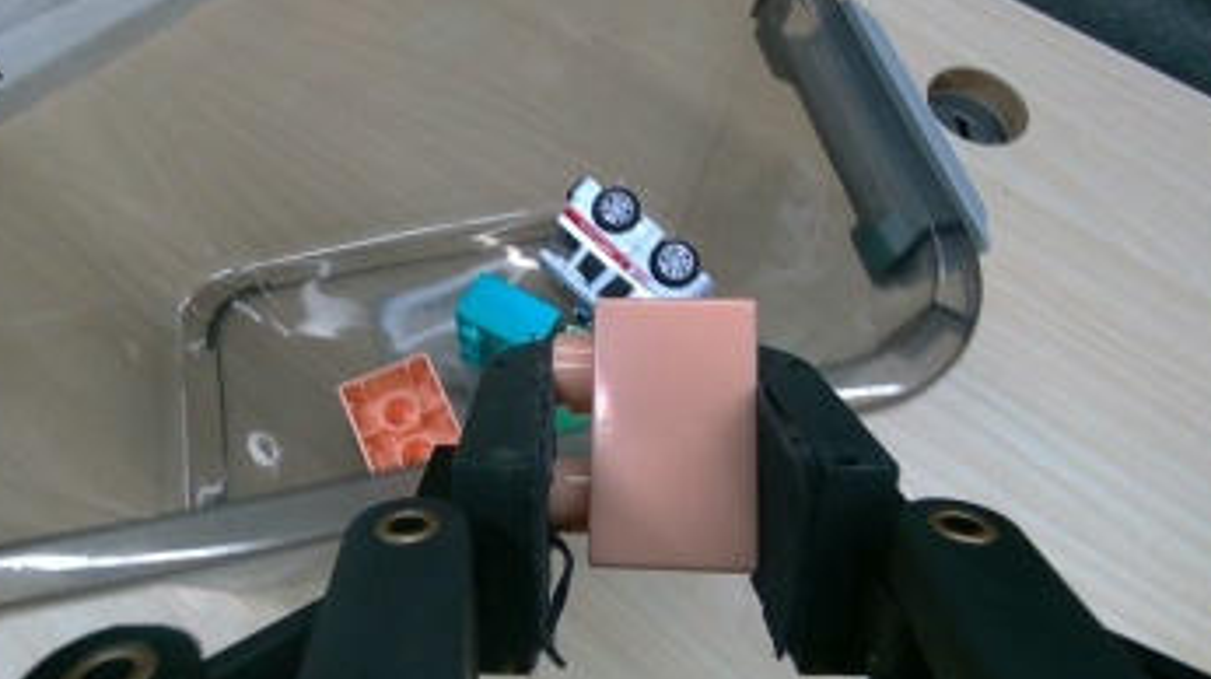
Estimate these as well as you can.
Question: narrower than 4 cm, the pink block seen at (673, 512)?
a: Yes
b: No
Answer: a: Yes

Question: how long is the pink block seen at (673, 512) actually, not in the image
a: 2.1 cm
b: 3.4 cm
Answer: b: 3.4 cm

Question: What distance is there between the pink block seen at (673, 512) and the white toy car seen at (610, 257)?
a: 37.5 cm
b: 159.8 cm
c: 77.4 cm
d: 18.2 cm
Answer: d: 18.2 cm

Question: Between the orange block seen at (393, 400) and the pink block seen at (673, 512), which is at greater depth?
a: the orange block
b: the pink block
Answer: a: the orange block

